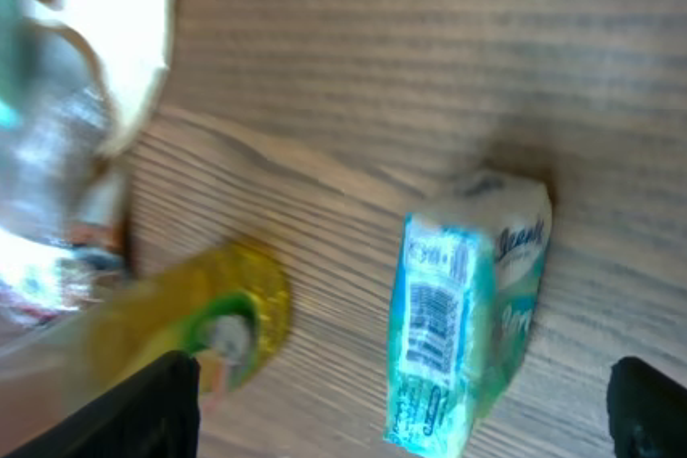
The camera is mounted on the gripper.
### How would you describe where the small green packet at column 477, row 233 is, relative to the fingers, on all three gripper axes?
1.4 cm to the right, 1.0 cm up and 3.7 cm forward

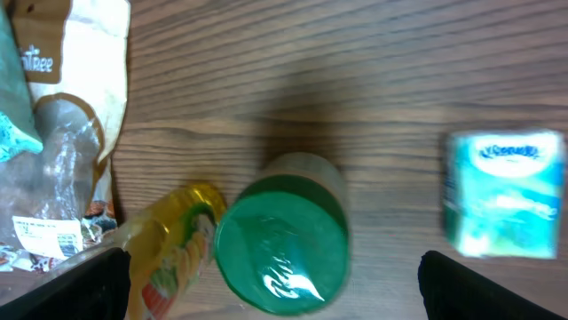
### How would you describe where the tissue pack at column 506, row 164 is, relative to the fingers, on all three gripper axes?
12.4 cm to the right, 0.3 cm up and 7.2 cm forward

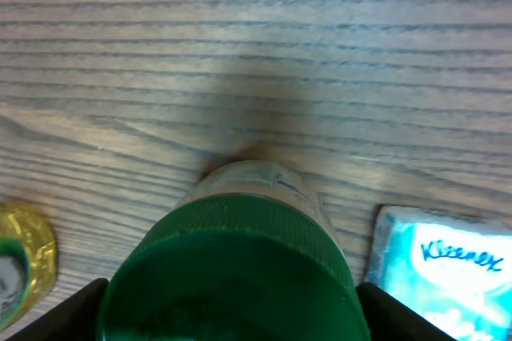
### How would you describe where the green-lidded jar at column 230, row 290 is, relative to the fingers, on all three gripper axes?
0.2 cm to the left, 2.0 cm up and 1.8 cm back

